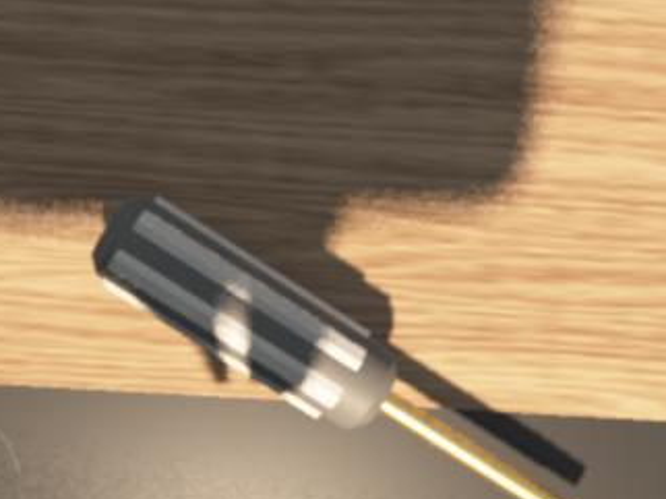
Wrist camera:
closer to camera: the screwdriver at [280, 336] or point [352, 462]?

The screwdriver at [280, 336]

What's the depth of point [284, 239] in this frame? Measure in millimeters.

201 millimeters

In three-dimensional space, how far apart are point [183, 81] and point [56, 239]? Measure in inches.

1.8 inches

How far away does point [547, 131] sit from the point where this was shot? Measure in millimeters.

203 millimeters

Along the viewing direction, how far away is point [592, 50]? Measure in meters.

0.202 meters

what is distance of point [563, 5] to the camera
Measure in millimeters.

201 millimeters

